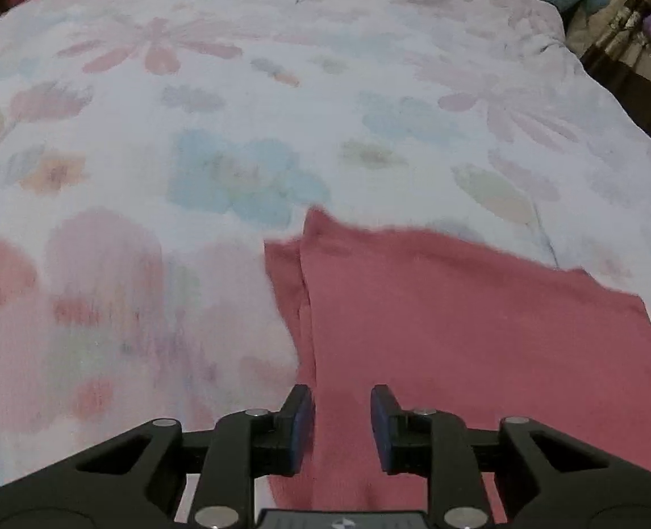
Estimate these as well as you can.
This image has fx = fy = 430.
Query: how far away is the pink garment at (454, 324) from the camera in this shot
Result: approximately 29.8 cm
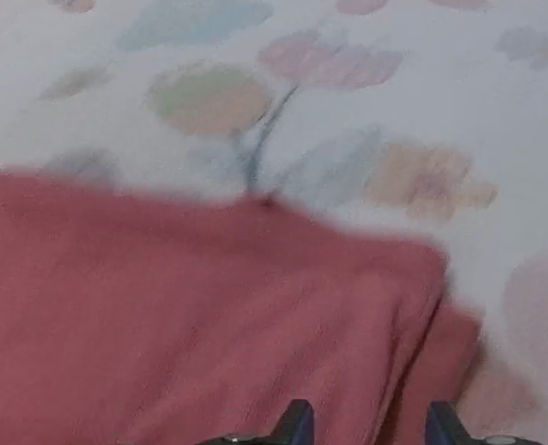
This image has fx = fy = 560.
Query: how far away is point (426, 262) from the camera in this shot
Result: approximately 27.6 cm
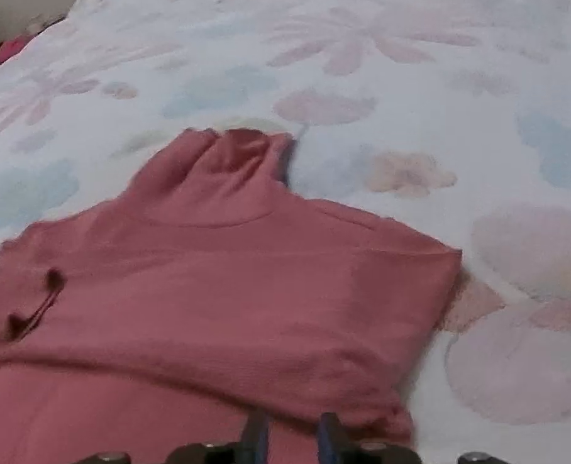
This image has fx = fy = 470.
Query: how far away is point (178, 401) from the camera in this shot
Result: approximately 24.4 cm
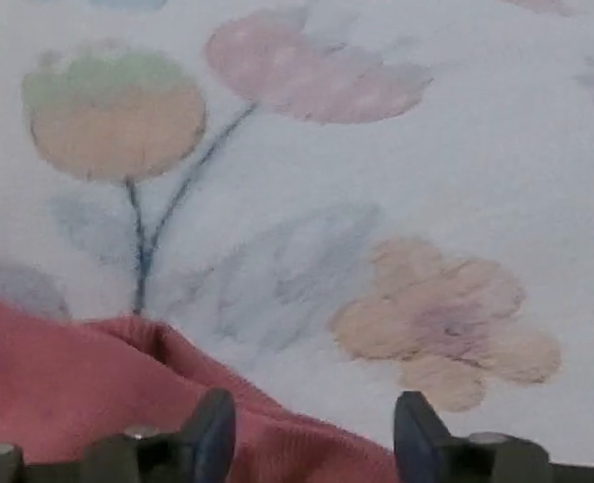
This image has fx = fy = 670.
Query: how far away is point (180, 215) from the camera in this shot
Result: approximately 23.9 cm
